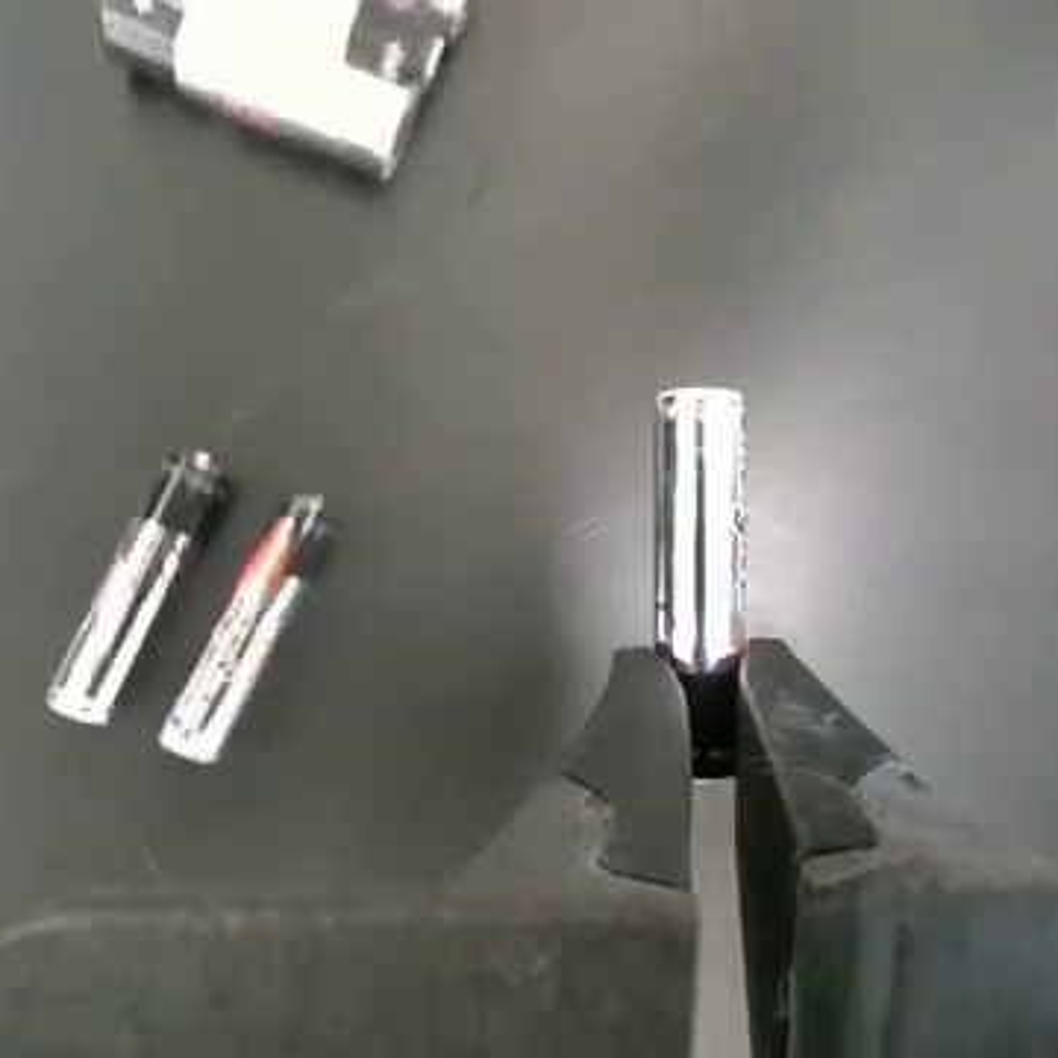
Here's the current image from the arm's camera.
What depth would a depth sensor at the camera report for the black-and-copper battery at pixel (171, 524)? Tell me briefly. 0.151 metres from the camera.
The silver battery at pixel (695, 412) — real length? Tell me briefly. Approximately 0.030 metres.
